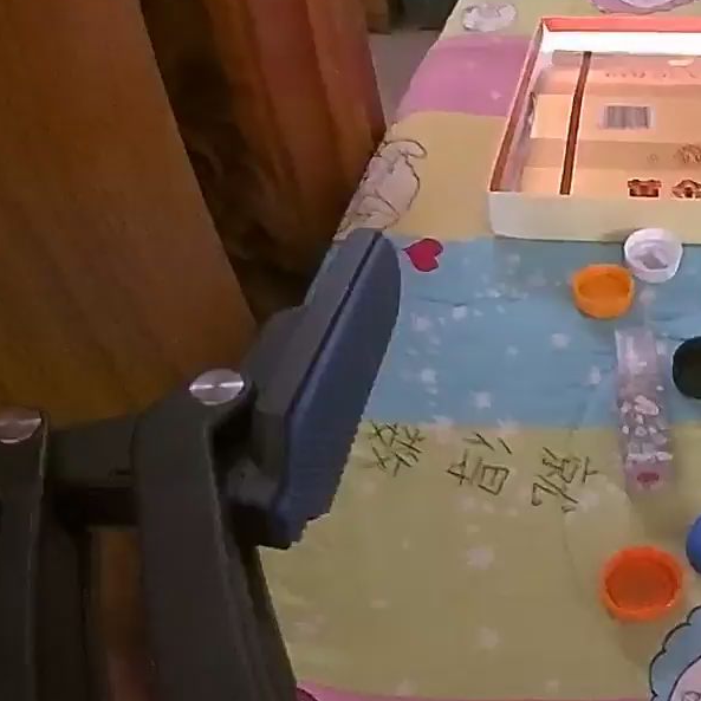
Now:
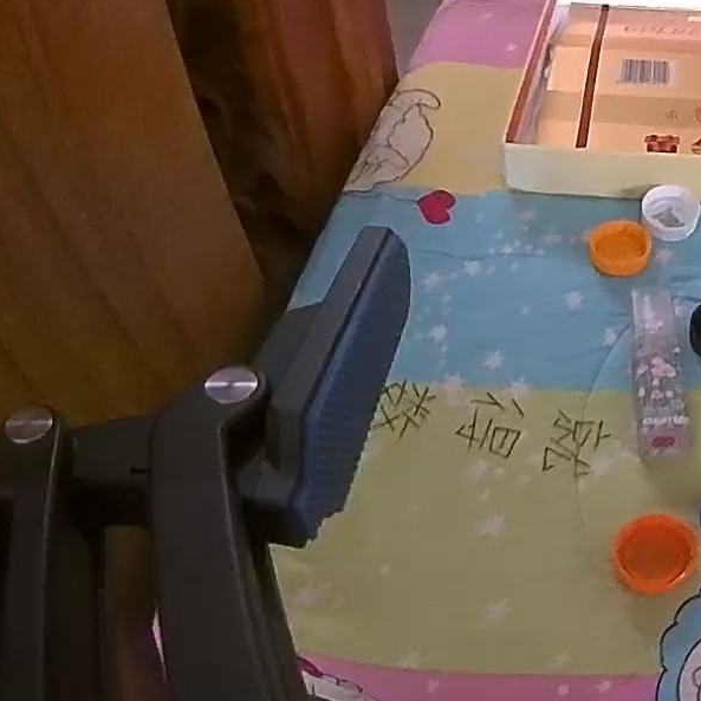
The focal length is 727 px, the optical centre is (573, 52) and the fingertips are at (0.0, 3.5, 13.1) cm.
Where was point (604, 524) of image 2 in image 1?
[592, 556]
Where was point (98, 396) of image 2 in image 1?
[87, 413]
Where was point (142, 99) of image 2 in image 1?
[133, 148]
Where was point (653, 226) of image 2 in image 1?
[635, 268]
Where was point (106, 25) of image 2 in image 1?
[97, 77]
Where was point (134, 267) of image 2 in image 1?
[127, 313]
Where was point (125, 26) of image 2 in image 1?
[115, 78]
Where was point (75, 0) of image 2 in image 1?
[66, 54]
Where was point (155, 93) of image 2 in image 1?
[146, 143]
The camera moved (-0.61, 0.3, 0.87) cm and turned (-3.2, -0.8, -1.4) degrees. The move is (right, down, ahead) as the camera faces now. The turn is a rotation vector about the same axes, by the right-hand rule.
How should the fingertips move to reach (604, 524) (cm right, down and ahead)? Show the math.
Same point in image 1: (592, 556)
Lens distortion: too large to triangulate
Depth by eye ~ 23.0 cm
Right of the camera ~ 1.2 cm
Down from the camera ~ 17.6 cm
From the fingertips = (right, down, depth) - fingertips = (1.2, 17.6, 23.0) - (0.0, 3.5, 13.1) = (1.2, 14.1, 9.9) cm
Would the fingertips close on that exact spot? no
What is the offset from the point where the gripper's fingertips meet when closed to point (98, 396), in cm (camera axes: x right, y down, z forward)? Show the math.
Same point in image 1: (87, 413)
Lens distortion: too large to triangulate
Depth by eye ~ 20.8 cm
Right of the camera ~ -17.9 cm
Down from the camera ~ 13.0 cm
From the fingertips = (right, down, depth) - fingertips = (-17.9, 13.0, 20.8) - (0.0, 3.5, 13.1) = (-17.9, 9.5, 7.7) cm
Would the fingertips close on that exact spot? no
